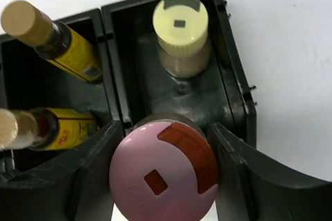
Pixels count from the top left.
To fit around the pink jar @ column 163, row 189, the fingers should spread 0.048 m.
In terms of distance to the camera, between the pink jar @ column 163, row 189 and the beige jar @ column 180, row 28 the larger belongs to the beige jar.
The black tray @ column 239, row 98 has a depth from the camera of 0.257 m.
